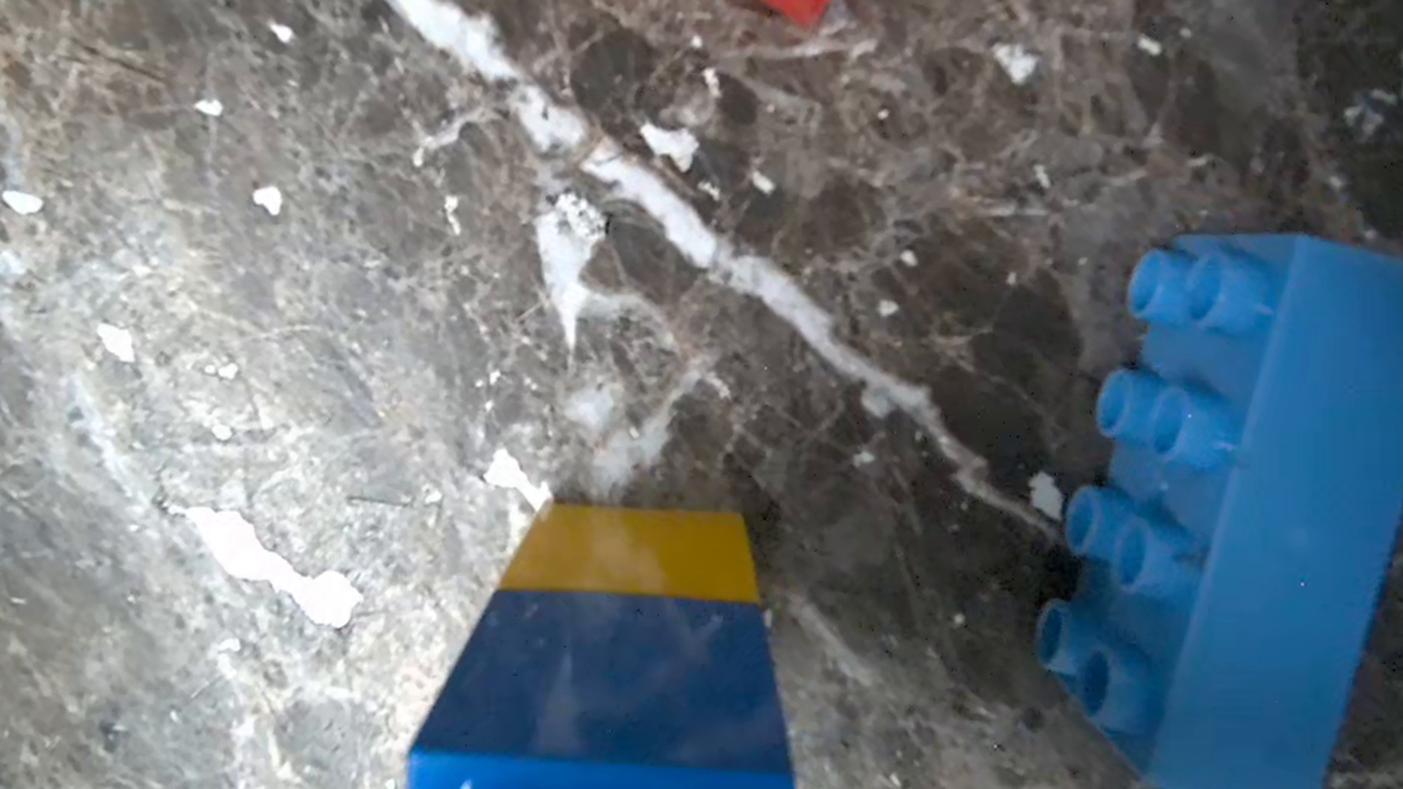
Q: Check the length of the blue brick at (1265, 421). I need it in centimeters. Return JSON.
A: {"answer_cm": 6.3}
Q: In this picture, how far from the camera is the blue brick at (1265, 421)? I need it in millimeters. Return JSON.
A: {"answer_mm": 117}
